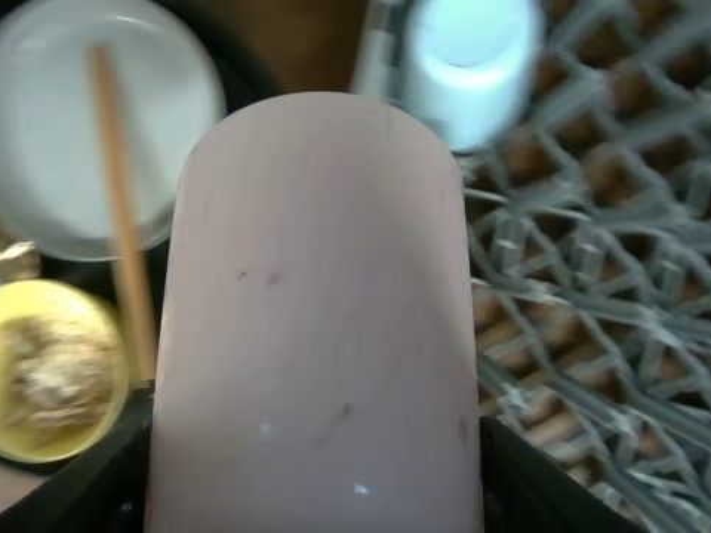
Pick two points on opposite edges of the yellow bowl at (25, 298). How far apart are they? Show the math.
Actual span ~ 12.0 cm
Edge pixels: (17, 459), (68, 286)
Apparent span = sqrt((68 - 17)**2 + (459 - 286)**2) = 180 px
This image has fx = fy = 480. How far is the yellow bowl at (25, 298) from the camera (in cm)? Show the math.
Depth = focal length * actual span / apparent span = 480 * 12.0 / 180 = 32.0 cm
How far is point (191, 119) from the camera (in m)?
0.340
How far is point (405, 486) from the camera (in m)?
0.070
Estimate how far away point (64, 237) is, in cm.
35.0
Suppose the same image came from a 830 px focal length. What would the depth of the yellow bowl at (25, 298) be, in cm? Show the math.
Depth = focal length * actual span / apparent span = 830 * 12.0 / 180 = 55.3 cm
